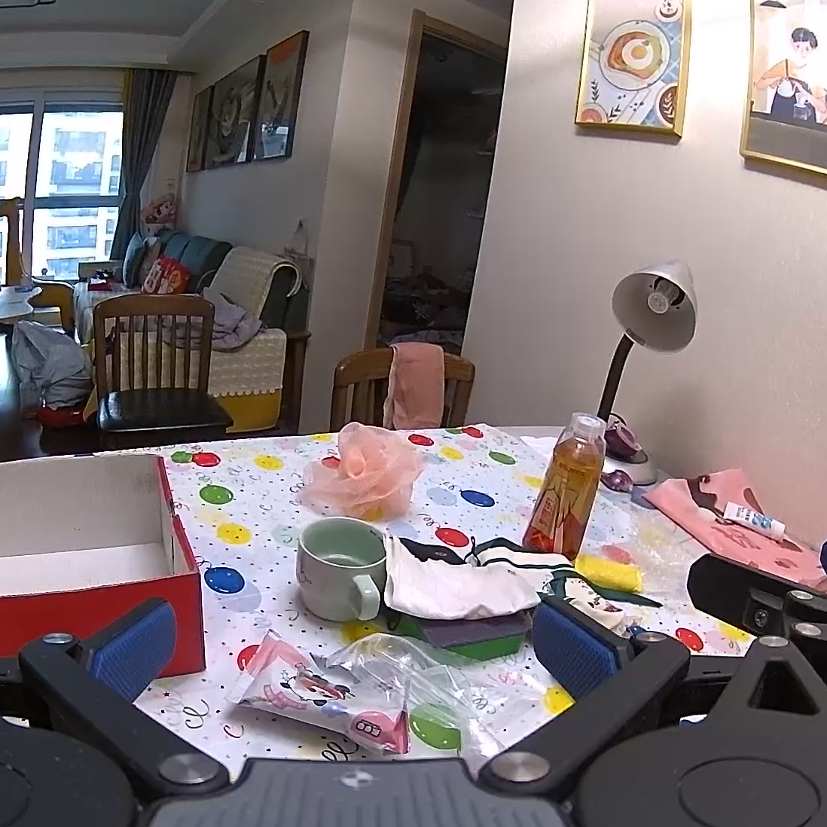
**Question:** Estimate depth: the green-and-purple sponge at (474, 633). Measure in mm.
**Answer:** Approximately 477 mm.

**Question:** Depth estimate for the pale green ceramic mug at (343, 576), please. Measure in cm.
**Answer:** The pale green ceramic mug at (343, 576) sits about 47.9 cm away.

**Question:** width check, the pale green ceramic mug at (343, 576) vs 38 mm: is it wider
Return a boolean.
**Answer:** True

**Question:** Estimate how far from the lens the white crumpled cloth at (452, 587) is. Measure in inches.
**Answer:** 20.4 in, roughly.

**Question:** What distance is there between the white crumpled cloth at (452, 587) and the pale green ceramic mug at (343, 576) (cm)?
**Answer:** Around 11.1 cm.

